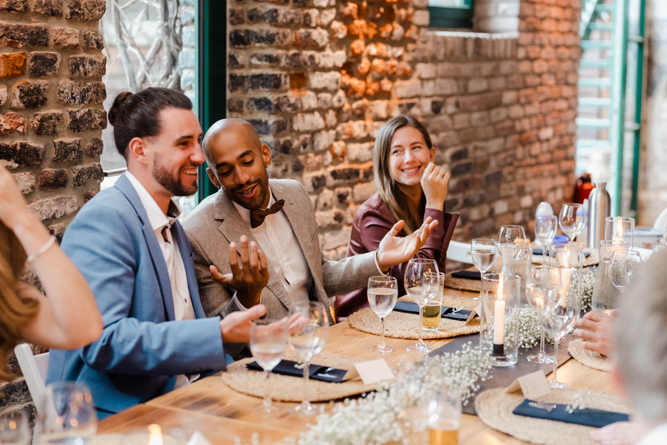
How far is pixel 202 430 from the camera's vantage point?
4.90 feet

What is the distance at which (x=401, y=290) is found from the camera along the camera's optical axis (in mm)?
3004

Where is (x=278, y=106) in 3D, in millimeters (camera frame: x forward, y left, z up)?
(3609, 264, 556)

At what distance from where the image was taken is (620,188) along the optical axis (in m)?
7.95

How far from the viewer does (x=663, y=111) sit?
313 inches

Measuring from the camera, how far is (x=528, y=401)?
5.26 ft

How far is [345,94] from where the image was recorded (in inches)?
159

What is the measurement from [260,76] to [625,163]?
5606mm

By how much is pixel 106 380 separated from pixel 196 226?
2.20 feet

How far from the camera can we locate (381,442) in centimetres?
133

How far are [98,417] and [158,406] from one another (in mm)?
379

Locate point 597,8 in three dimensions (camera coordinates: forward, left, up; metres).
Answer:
(7.44, -2.60, 2.10)

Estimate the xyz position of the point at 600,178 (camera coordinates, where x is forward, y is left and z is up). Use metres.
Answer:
(7.11, -2.52, 0.41)

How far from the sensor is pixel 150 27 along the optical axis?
10.9ft

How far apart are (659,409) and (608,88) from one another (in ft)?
24.5

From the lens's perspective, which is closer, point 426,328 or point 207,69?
point 426,328

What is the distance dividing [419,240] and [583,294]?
1.87 ft

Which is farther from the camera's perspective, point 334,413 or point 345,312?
point 345,312

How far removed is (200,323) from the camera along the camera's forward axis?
1836 millimetres

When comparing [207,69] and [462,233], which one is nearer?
[207,69]

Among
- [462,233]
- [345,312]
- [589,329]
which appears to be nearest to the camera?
[589,329]

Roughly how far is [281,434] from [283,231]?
135 cm

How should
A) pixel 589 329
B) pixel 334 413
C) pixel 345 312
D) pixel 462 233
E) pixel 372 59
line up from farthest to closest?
pixel 462 233 → pixel 372 59 → pixel 345 312 → pixel 589 329 → pixel 334 413
